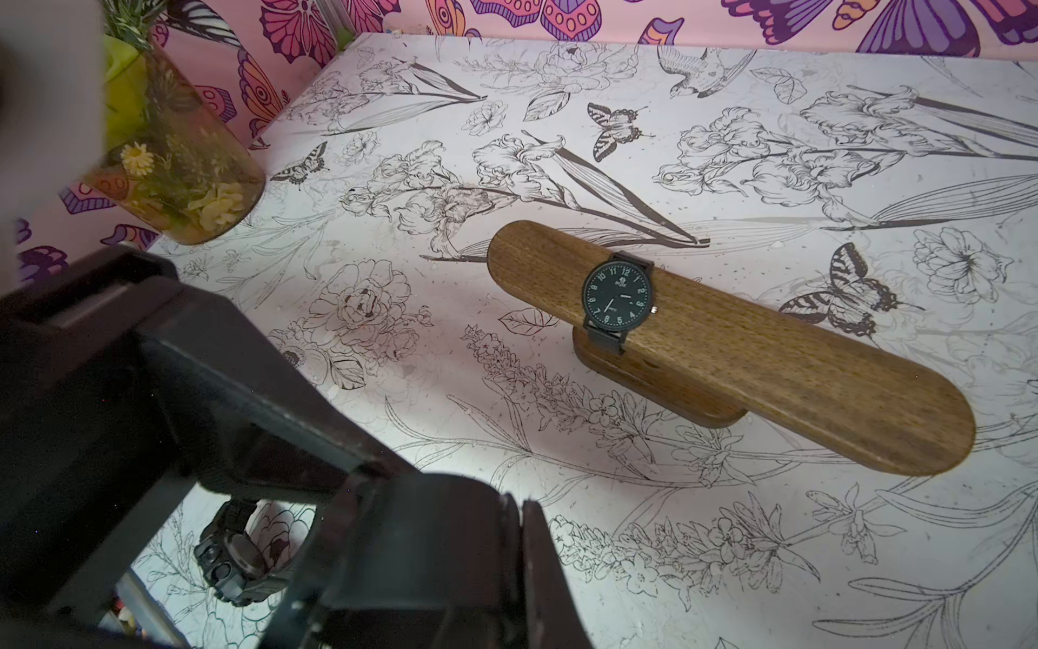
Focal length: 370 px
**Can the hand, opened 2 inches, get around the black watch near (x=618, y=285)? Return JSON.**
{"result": true}

